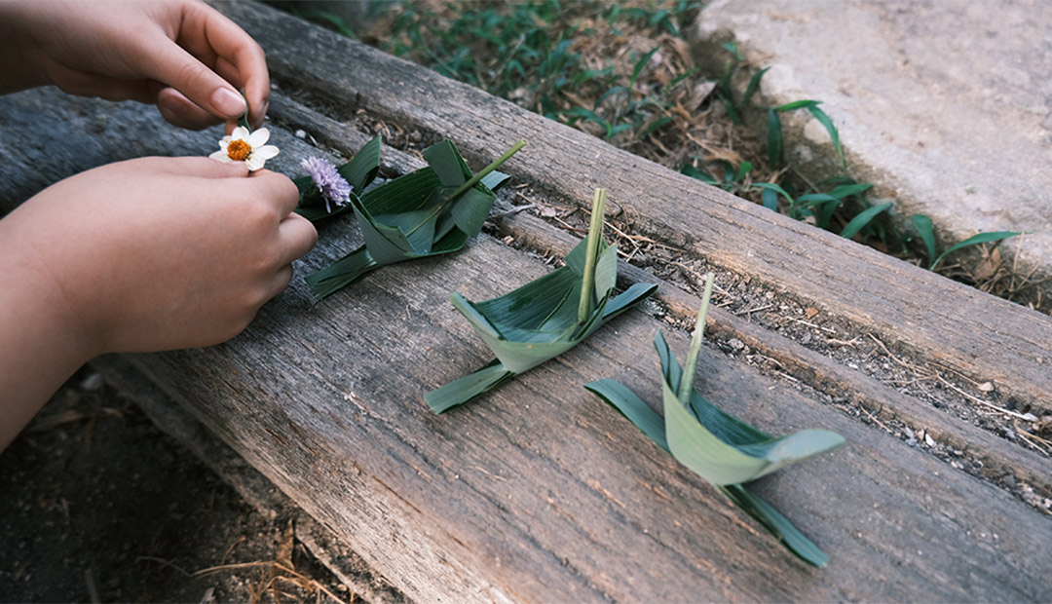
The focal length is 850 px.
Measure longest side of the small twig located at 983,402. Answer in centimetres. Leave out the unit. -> 4.8
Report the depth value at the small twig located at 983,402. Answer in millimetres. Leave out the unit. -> 404
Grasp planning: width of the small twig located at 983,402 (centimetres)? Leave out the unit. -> 0.2
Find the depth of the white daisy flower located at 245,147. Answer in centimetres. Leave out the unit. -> 47.6
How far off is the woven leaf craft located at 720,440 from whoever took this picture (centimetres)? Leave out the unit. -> 33.3
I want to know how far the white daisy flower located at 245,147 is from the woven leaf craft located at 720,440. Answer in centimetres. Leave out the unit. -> 30.8
